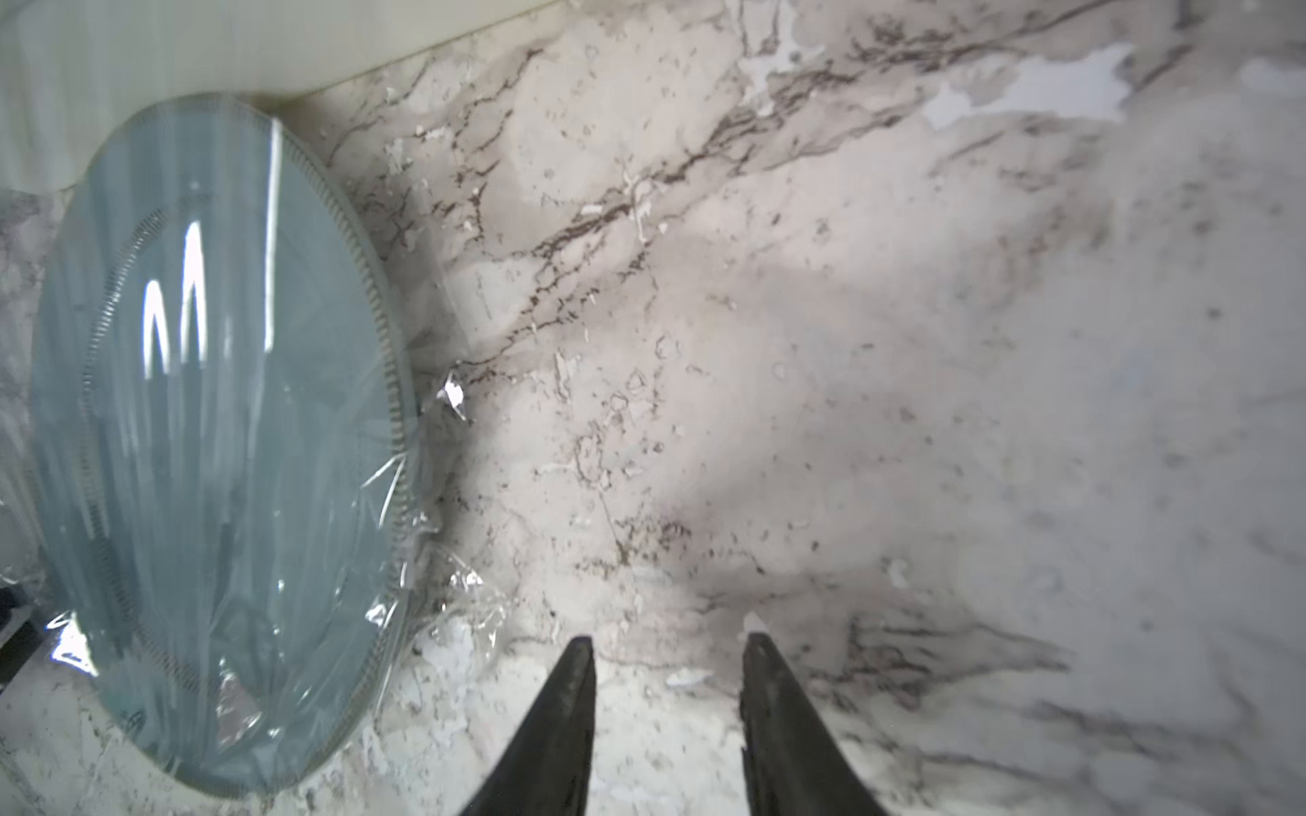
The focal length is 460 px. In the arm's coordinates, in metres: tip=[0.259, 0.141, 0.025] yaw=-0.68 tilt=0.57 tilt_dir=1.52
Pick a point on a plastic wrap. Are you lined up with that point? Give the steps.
Plastic wrap: at (220, 480)
Going straight down, the gripper lands at: (689, 619)
Gap right in the picture ≈ -0.177 m
Gap up in the picture ≈ 0.023 m
Picture right, in the arm's axes = (cos(yaw), sin(yaw)) = (cos(-0.68), sin(-0.68)) = (0.778, -0.629)
Picture up, in the arm's axes = (-sin(yaw), cos(yaw)) = (0.629, 0.778)
Move = gap right × picture right + gap up × picture up = -0.177 × (0.778, -0.629) + 0.023 × (0.629, 0.778) = (-0.123, 0.129) m
Goal = tip + move = (0.259, 0.141) + (-0.123, 0.129) = (0.136, 0.270) m
Distance to move = √((-0.123)² + 0.129²) = 0.178 m
Lined up (within 0.02 m)? 0.178 ≥ 0.02, so no
